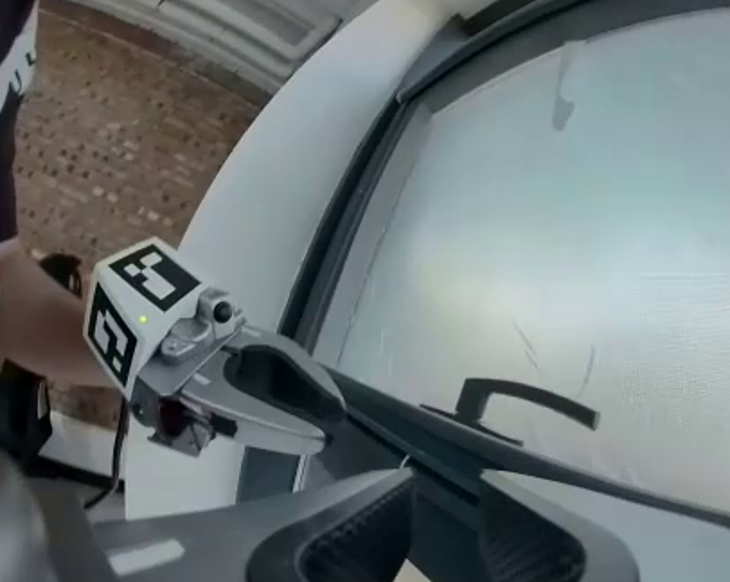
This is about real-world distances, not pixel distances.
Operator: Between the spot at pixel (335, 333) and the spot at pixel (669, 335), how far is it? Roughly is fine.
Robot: 0.51 m
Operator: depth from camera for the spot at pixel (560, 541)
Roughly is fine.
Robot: 0.04 m
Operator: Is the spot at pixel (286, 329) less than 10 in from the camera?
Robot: No
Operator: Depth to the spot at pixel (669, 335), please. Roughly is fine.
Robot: 0.12 m
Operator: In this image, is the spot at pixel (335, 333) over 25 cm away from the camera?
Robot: Yes
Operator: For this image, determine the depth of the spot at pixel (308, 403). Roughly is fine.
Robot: 0.21 m
